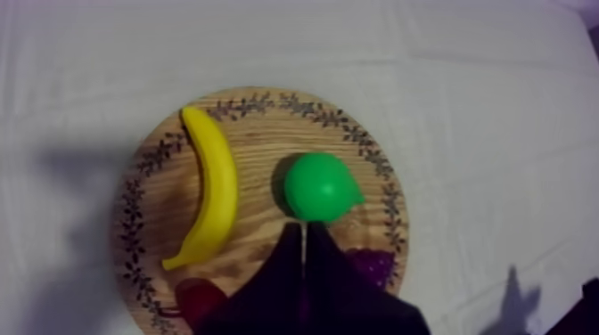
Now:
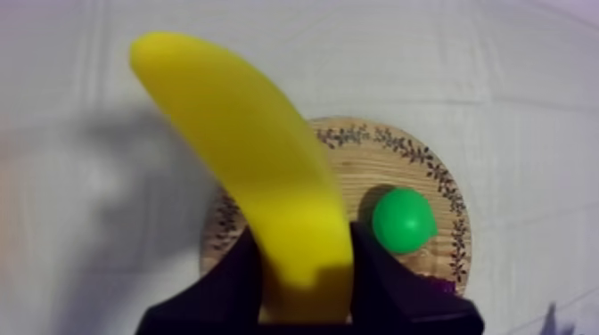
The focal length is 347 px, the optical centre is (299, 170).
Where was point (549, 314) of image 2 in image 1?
[510, 278]
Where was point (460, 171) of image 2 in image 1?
[382, 132]
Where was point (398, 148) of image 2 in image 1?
[308, 113]
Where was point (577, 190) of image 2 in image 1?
[516, 143]
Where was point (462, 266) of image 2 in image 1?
[399, 235]
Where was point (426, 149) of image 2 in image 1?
[339, 111]
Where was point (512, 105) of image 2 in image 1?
[432, 62]
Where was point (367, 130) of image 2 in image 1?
[271, 97]
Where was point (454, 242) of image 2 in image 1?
[386, 209]
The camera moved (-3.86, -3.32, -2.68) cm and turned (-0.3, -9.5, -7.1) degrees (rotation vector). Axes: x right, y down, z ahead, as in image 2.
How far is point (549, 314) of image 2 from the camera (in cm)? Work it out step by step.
Same point in image 1: (510, 278)
Lens distortion: too large to triangulate
Depth by eye ≈ 43.2 cm
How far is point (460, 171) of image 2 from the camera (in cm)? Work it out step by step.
Same point in image 1: (382, 132)
Lens distortion: too large to triangulate
Depth by eye ≈ 42.6 cm
